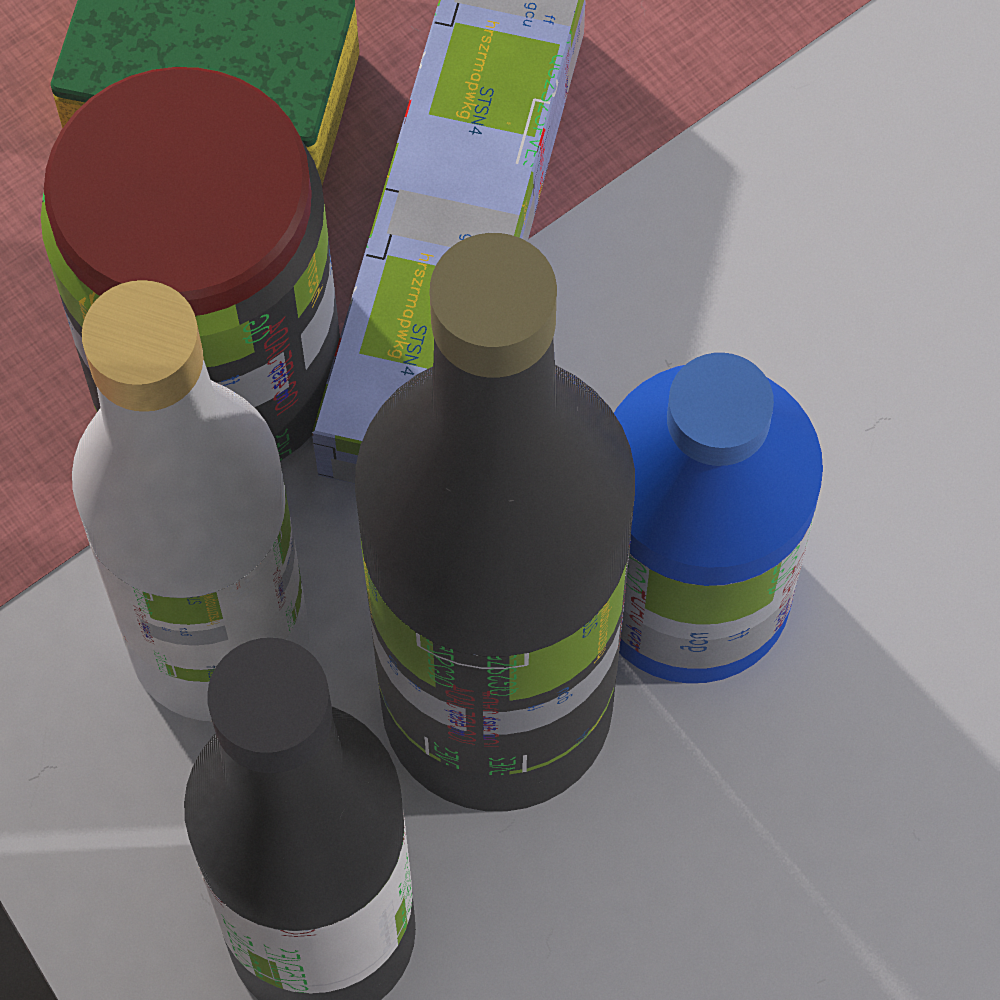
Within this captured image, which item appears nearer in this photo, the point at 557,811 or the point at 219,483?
the point at 219,483

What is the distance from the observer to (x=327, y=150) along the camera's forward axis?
41.37 inches

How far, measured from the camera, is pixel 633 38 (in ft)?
3.543

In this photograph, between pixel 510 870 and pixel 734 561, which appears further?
pixel 510 870

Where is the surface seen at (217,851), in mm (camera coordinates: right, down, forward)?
(-76, 95, 810)

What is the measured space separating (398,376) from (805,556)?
0.488 feet

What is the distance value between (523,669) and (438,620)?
0.133 feet

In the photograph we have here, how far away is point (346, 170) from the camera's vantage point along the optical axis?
1060mm

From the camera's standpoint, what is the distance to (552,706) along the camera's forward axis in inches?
34.79

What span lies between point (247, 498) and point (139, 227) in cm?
10.1

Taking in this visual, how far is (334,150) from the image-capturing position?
1063 mm

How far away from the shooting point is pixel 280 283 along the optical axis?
91.1cm

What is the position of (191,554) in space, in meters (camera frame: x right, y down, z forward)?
(-0.087, 0.015, 0.851)

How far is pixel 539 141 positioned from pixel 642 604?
0.179 meters

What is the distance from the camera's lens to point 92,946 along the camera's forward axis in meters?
0.954

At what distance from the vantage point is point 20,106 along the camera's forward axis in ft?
3.510

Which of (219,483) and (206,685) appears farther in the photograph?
(206,685)
